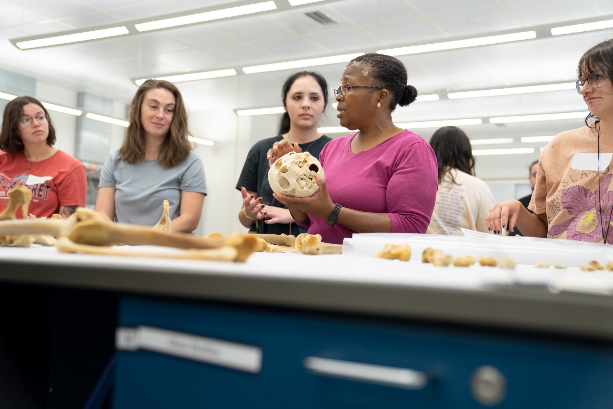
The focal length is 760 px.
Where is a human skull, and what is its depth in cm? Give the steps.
Location: (295, 175)
Edge pixels: (268, 179), (323, 170)
Apparent size = √((323 − 268)² + (179 − 170)²) = 56 px
Physical size ≈ 13.9 cm
Distance = focal length × physical size / apparent size = 760 × 13.9 / 56 = 188.6 cm
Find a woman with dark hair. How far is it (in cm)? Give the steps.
Location: (370, 160)
Edge pixels: (359, 232), (387, 56)
Apparent size = √((387 − 359)² + (232 − 56)²) = 178 px
Physical size ≈ 48.5 cm
Distance = focal length × physical size / apparent size = 760 × 48.5 / 178 = 207.1 cm
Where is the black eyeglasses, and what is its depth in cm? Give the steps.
Location: (346, 88)
Edge pixels: (334, 91), (382, 86)
Apparent size = √((382 − 334)² + (91 − 86)²) = 48 px
Physical size ≈ 13.7 cm
Distance = focal length × physical size / apparent size = 760 × 13.7 / 48 = 216.9 cm
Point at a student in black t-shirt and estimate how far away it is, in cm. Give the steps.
Location: (295, 132)
Edge pixels: (253, 230), (314, 72)
Apparent size = √((314 − 253)² + (230 − 72)²) = 169 px
Physical size ≈ 60.6 cm
Distance = focal length × physical size / apparent size = 760 × 60.6 / 169 = 272.5 cm
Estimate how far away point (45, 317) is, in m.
1.578
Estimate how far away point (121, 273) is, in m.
1.242
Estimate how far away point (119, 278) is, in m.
1.243
